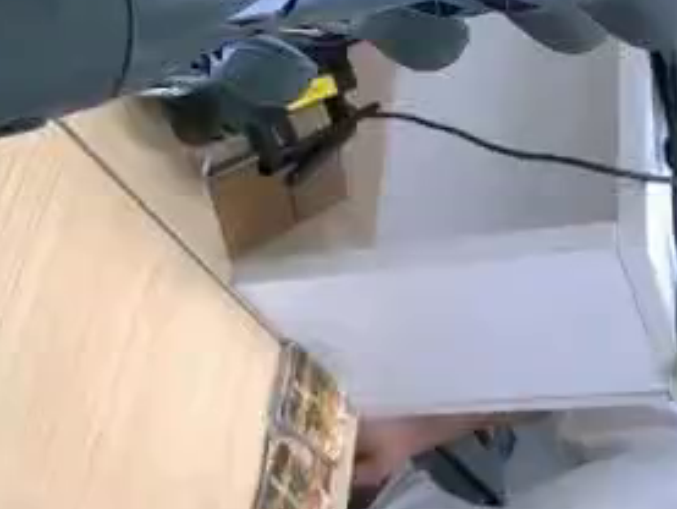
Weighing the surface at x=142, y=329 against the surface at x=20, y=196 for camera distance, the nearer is the surface at x=20, y=196.
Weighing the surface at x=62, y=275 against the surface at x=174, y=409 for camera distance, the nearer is the surface at x=62, y=275.
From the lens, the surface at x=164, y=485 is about 56 cm away.
